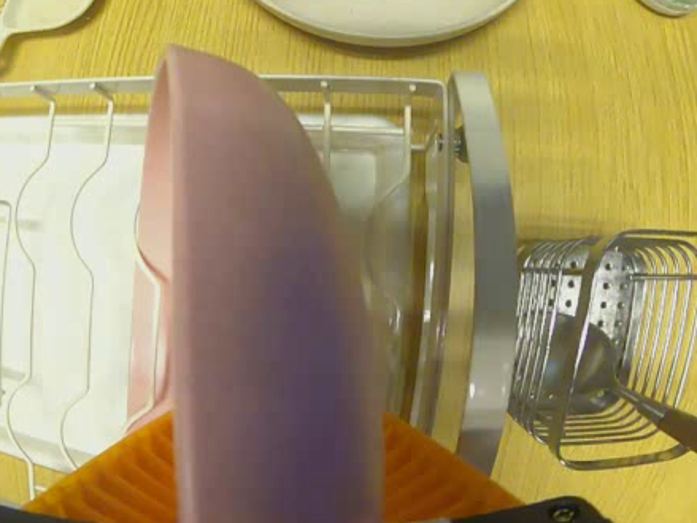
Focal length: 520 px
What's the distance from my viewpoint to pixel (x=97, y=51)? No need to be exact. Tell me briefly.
276 mm.
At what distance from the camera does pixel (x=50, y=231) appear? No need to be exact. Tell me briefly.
Estimated at 267 mm.
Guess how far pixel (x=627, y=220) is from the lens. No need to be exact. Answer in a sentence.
I'd estimate 263 mm.
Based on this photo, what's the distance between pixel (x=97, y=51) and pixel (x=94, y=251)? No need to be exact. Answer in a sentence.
My estimate is 148 mm.
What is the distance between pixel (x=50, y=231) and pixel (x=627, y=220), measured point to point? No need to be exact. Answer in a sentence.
I'd say 330 mm.
